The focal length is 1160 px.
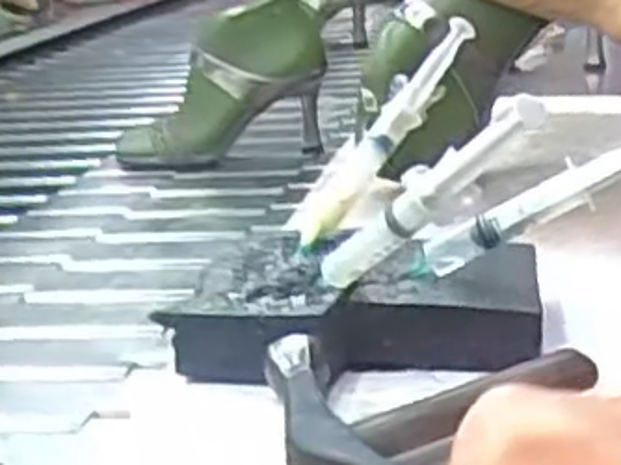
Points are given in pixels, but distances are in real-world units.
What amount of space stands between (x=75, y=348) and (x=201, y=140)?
0.456m

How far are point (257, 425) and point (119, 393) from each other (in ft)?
0.600

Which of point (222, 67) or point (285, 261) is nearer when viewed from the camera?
point (285, 261)

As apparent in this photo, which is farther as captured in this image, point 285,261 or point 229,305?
point 285,261

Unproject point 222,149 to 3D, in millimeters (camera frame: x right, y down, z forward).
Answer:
(-88, -84, 1197)

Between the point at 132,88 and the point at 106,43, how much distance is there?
268 mm

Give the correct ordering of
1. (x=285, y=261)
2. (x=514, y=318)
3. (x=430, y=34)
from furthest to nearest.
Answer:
1. (x=430, y=34)
2. (x=285, y=261)
3. (x=514, y=318)

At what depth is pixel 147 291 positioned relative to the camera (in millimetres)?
842

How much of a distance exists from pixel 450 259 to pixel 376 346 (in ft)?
0.185

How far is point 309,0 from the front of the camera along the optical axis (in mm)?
1931

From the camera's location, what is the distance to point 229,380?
1.747 feet

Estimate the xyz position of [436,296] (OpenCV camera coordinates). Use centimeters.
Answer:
(5.7, 2.9, 52.4)

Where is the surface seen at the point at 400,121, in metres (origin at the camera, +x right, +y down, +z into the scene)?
(0.049, -0.060, 0.633)

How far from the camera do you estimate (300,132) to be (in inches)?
46.87

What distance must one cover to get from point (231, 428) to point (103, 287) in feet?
1.187

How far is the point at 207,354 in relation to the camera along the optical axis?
53.3 centimetres

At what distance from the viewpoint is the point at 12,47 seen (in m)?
2.020

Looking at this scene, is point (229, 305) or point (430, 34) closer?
point (229, 305)

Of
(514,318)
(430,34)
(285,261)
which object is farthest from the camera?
(430,34)

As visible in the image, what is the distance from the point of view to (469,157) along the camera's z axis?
459 mm

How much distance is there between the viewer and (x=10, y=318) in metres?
0.810

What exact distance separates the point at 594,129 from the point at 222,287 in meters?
0.508

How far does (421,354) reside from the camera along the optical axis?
52.5 centimetres
